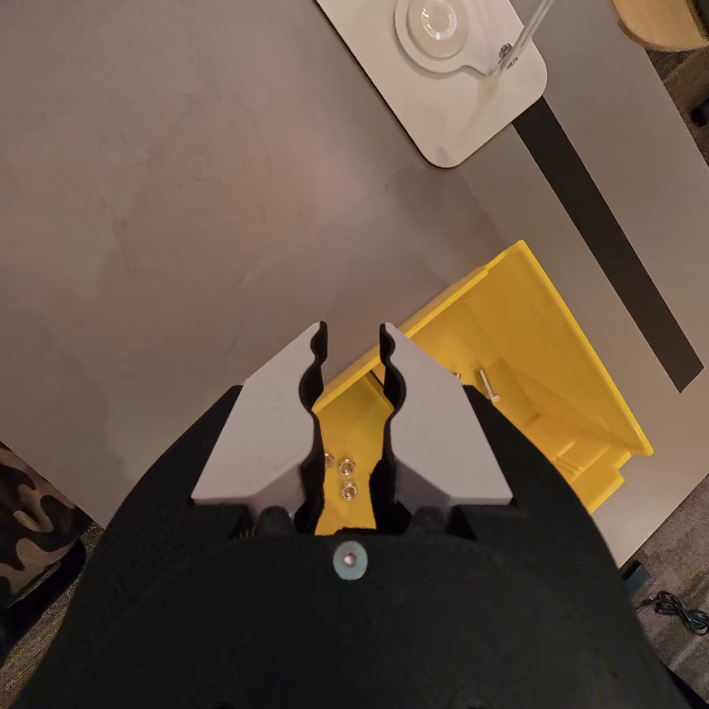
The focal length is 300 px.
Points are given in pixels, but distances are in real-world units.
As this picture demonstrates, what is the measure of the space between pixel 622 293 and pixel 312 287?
36.3cm

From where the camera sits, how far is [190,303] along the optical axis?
0.912 feet

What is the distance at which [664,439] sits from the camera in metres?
0.375

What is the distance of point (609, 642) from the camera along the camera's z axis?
0.043 metres

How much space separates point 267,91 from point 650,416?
1.834 ft

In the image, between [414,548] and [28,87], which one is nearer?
[414,548]

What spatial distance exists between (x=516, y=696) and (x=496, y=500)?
0.098 ft

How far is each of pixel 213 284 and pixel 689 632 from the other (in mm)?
2366

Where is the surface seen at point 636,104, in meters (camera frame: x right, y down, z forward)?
(0.322, -0.285, 0.339)

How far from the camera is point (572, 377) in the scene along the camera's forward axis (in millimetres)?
261

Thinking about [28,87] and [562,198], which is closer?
[28,87]

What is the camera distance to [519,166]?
12.67 inches

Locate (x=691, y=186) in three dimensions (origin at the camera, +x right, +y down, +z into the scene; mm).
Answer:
(406, -202, 358)

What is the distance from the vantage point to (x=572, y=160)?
33.1cm

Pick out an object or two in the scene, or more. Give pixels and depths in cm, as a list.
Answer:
- white base plate (441, 96): 29.9 cm
- black strip (606, 237): 34.5 cm
- yellow bin (537, 326): 25.5 cm
- grey table (192, 192): 27.2 cm

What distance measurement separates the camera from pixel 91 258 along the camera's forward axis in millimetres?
262

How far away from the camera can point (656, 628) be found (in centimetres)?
130.8

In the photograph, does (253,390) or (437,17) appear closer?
(253,390)
